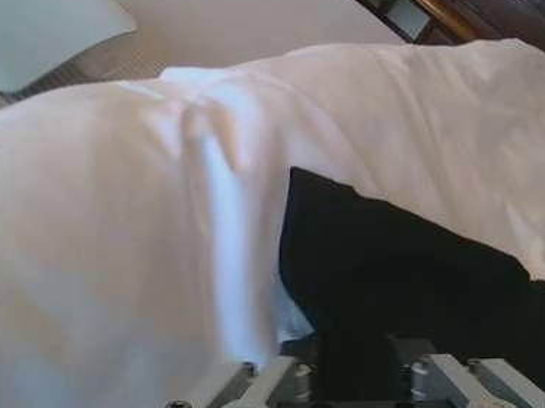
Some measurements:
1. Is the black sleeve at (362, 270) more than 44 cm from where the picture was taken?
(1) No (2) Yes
(1)
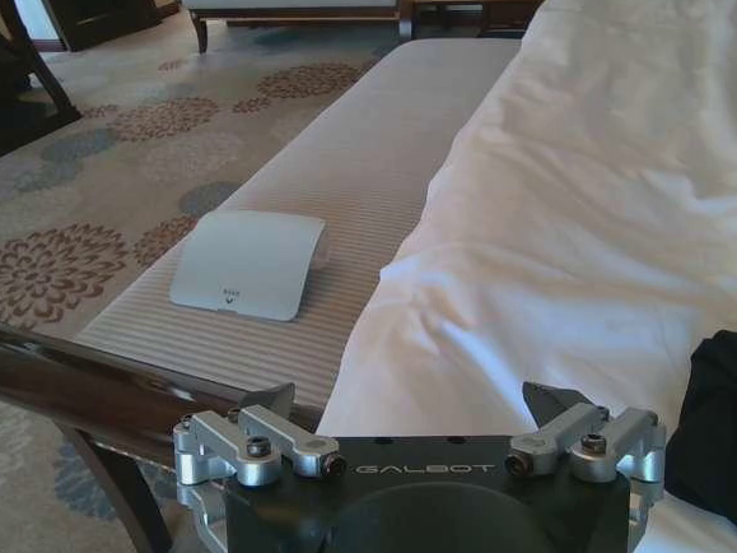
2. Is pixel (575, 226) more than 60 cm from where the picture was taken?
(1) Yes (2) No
(2)
